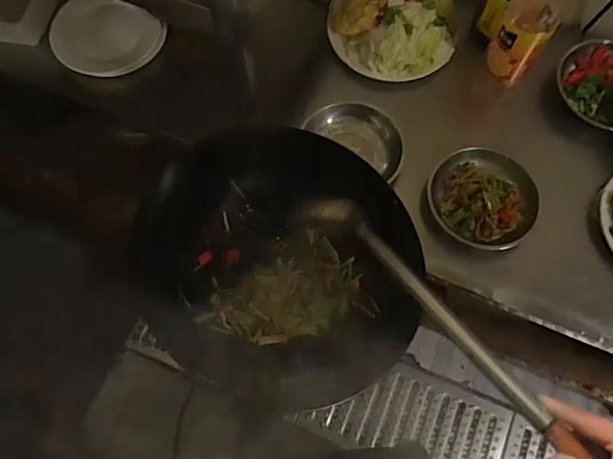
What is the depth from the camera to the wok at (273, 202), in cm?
70.7
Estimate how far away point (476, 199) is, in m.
0.803
